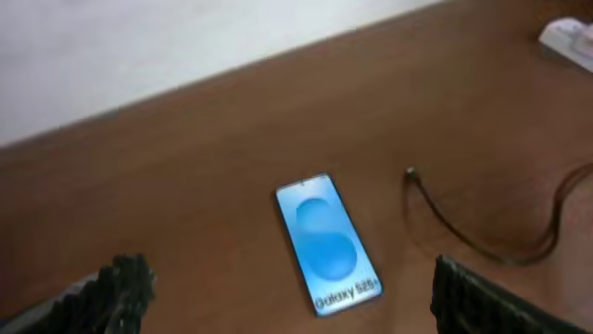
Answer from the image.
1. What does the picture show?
A blurry view of a brown surface with a Galaxy S25 phone or phone box, a dark cable and a white object at the edge, seen between dark gripper fingers.
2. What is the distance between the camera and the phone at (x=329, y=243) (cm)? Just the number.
34.3
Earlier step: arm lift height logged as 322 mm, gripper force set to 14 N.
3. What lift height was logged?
The logged lift height was 322 mm.
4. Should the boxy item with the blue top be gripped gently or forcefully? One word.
Gently
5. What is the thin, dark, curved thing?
A cable or cord
